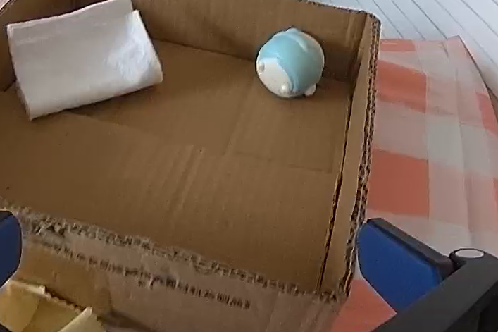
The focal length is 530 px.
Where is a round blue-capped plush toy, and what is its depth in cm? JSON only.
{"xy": [289, 61], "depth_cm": 35.8}
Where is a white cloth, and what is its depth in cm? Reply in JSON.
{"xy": [89, 55], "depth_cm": 36.5}
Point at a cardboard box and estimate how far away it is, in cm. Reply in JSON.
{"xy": [199, 207], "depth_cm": 29.6}
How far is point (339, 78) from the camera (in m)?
0.408
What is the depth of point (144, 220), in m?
0.287
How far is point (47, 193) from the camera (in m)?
0.297
